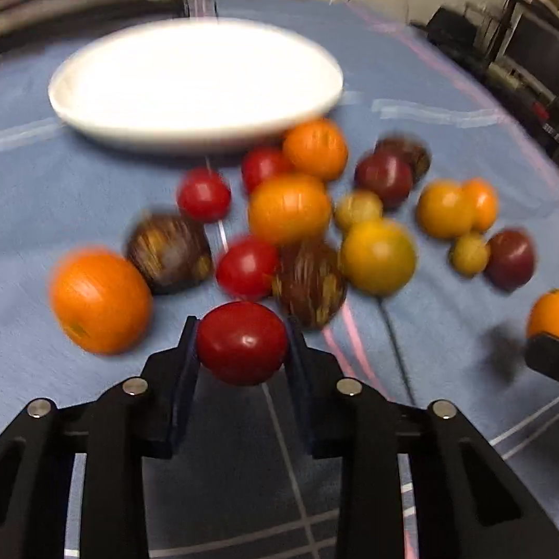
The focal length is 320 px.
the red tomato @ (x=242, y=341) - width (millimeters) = 32
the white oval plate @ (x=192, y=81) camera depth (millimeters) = 273
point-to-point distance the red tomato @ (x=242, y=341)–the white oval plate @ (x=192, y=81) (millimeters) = 259
